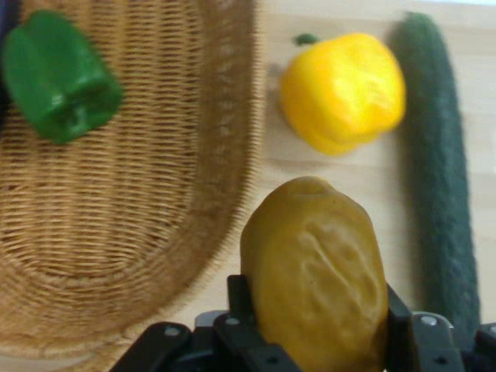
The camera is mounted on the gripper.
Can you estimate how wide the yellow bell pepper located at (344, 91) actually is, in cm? approx. 8.2 cm
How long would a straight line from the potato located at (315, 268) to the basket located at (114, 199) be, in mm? approx. 274 mm
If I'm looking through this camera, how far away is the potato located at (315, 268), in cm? approx. 14.9 cm
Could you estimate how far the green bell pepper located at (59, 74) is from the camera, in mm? approx. 351 mm
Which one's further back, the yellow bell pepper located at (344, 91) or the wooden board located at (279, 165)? the wooden board
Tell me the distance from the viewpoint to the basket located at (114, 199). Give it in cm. approx. 40.1 cm
